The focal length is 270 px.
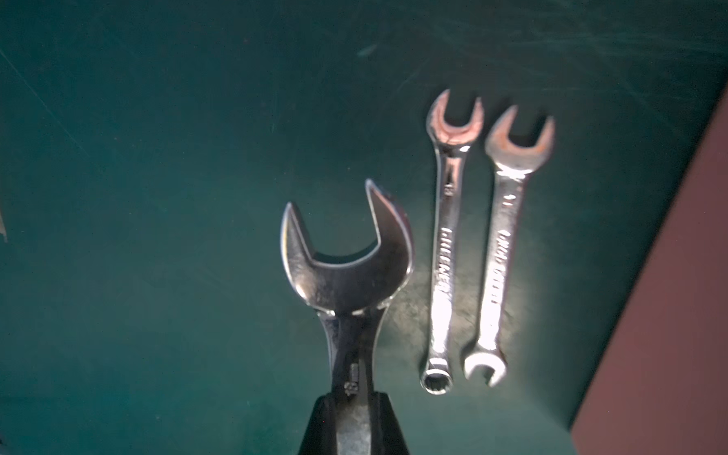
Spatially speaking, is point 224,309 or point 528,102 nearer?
point 528,102

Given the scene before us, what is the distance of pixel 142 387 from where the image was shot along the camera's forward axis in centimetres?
24.3

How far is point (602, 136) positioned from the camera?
0.130 m

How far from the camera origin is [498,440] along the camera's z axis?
200mm

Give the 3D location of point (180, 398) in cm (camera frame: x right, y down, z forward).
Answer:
(-16.3, 14.2, 24.0)

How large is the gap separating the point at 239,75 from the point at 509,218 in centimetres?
16.1

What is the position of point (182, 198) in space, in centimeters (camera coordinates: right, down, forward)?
(-11.7, -1.7, 17.5)

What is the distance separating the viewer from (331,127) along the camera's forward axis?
148 mm

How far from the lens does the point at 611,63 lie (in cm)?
12.2

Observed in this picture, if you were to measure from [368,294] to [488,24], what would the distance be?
0.124m

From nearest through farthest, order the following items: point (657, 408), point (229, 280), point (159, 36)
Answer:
point (657, 408) → point (159, 36) → point (229, 280)

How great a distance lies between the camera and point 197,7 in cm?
13.9

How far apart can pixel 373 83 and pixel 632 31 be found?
0.110m

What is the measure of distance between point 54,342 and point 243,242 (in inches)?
8.95

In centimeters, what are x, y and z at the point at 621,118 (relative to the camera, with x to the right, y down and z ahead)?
(11.8, -4.7, 12.7)

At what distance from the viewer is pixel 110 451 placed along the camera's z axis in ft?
0.938

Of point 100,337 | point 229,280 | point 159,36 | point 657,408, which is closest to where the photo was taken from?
point 657,408

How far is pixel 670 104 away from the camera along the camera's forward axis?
123mm

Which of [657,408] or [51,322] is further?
[51,322]

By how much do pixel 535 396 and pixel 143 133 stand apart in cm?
29.5

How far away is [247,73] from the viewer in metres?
0.146

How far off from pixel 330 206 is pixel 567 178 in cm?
12.5

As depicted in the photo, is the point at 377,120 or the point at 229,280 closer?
the point at 377,120
